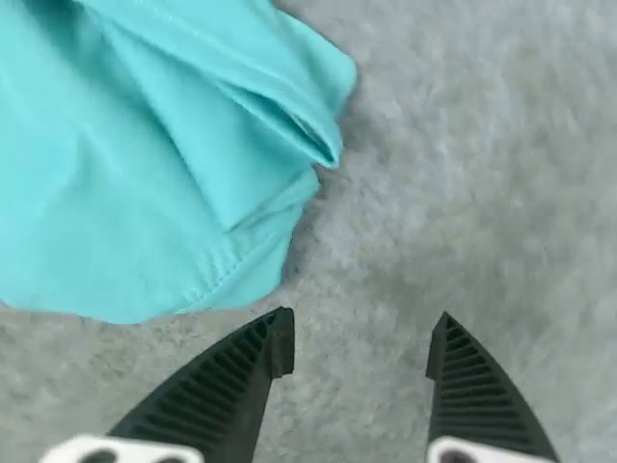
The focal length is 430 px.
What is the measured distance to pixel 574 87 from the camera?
0.203 m

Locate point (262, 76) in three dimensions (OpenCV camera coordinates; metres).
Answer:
(-0.019, -0.054, 0.152)

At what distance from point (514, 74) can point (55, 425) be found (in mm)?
268

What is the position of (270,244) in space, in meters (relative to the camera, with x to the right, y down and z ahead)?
(-0.020, 0.005, 0.182)

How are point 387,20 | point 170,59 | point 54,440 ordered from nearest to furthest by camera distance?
point 170,59
point 387,20
point 54,440

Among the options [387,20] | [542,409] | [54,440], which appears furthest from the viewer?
[542,409]

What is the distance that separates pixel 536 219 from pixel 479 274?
3.9 centimetres

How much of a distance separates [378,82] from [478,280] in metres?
0.113

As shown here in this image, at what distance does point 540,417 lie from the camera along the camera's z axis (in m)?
0.261

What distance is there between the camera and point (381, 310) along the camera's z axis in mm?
220

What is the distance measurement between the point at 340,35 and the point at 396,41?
0.95 inches

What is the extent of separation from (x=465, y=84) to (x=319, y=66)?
0.068 metres

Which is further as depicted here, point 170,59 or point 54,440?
point 54,440

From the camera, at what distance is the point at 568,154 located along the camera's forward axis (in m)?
0.212

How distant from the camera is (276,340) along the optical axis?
0.118 meters

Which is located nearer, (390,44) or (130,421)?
(130,421)

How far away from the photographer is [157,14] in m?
0.146

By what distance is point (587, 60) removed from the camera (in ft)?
0.655

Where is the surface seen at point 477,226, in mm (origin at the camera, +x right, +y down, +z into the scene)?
(79, -3, 216)

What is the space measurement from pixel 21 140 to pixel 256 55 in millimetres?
91

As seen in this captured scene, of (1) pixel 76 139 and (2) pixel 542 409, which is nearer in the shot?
(1) pixel 76 139

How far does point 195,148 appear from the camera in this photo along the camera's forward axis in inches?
6.20

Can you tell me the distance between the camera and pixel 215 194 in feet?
0.531
